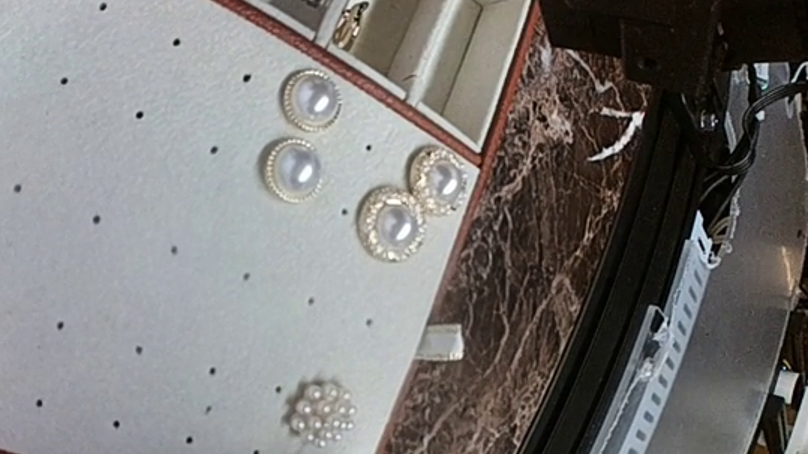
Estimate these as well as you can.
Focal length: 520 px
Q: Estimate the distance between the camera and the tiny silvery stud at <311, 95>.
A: 8.9 cm from the camera.
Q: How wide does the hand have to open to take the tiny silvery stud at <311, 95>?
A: Roughly 1.0 cm.
